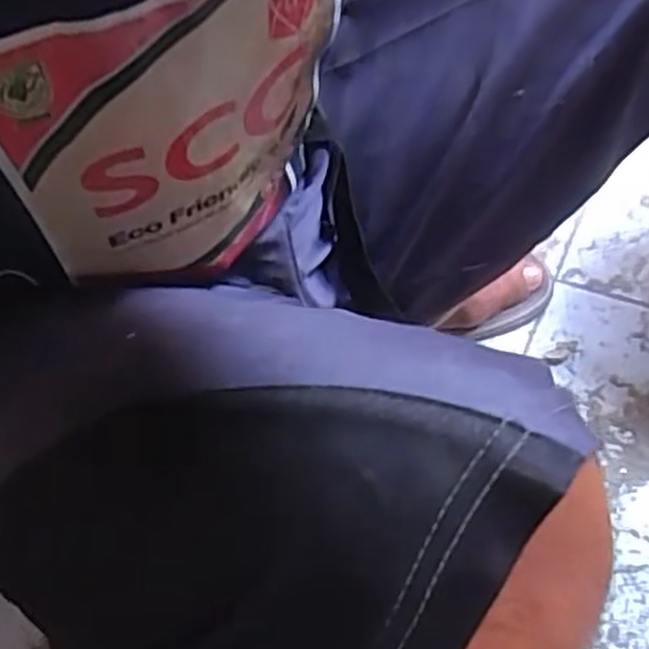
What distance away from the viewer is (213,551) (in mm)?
195

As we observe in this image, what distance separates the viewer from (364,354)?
202mm

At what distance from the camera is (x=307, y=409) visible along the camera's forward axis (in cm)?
19.3

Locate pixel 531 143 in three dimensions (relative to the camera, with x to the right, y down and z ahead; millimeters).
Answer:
(116, -97, 447)

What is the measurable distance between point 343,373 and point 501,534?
0.187 ft

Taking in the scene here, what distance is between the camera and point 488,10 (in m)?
0.443

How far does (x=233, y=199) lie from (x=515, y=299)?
1.373 ft

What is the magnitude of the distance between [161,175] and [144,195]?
1.0 cm

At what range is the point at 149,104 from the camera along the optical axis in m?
0.266

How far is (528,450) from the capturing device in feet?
0.577

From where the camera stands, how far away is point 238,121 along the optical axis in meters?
0.299

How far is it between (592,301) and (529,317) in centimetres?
6.2

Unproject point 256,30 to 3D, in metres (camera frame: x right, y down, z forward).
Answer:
(-0.019, -0.090, 0.272)

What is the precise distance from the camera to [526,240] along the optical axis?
1.562 ft

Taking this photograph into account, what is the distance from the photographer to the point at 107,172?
0.280 meters

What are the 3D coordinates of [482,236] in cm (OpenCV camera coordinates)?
(9.6, -4.9, 47.4)
